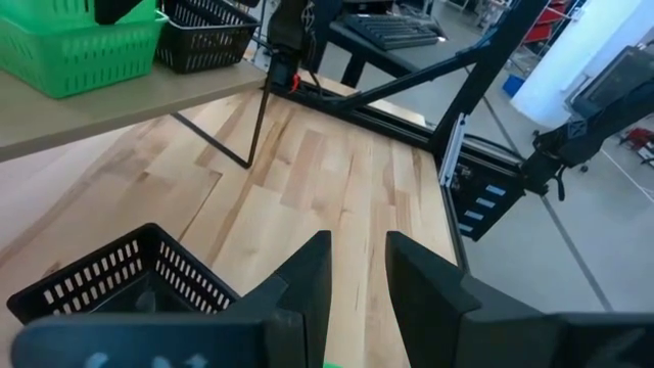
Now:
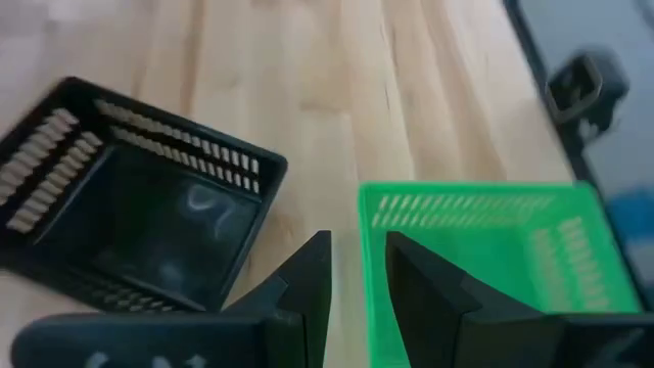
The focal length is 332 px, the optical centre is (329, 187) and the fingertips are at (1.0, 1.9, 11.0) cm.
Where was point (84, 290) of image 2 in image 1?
out of view
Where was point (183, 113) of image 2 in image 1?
[206, 264]
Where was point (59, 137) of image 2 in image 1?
[122, 259]
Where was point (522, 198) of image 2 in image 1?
out of view
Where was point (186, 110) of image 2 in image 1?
[209, 264]
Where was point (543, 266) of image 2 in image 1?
out of view
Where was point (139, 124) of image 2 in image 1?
[176, 263]
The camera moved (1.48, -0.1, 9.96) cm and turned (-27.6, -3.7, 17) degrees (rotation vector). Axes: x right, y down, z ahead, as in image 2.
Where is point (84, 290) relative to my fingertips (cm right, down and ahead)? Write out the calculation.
Same point in image 1: out of view, so can't triangulate
Depth ~ 18.8 cm
Right of the camera ~ -14.1 cm
Down from the camera ~ 5.9 cm
Offset = (right, down, depth) - fingertips = (-14.1, 5.9, 18.8) - (1.0, 1.9, 11.0) = (-15.1, 4.0, 7.8) cm
Between the fingers? no
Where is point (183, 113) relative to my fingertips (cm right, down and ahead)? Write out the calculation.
Same point in image 1: (206, 264)
Lens distortion: small
With the camera's turn undone = (206, 264) rotated by (27.6, 3.7, -17) degrees = (235, 132)
Shift in x = 235 - 183 = 52 px
Pixels from centre = 235 - 329 = -94 px
Depth = (focal length * move right - pixels from centre * move ahead) / shift = (332 * 1.48 - (-94) * 9.96) / 52 = (491.36 - (-936.24)) / 52 = 1427.6 / 52 = 27.5 cm
Right of the camera = (x - centre x) * depth / focal length = (183 - 329) * 27.5 / 332 = -12.1 cm
Down from the camera = (y - centre y) * depth / focal length = (113 - 187) * 27.5 / 332 = -6.1 cm
Offset = (right, down, depth) - fingertips = (-12.1, -6.1, 27.5) - (1.0, 1.9, 11.0) = (-13.1, -8.0, 16.5) cm
Between the fingers? no
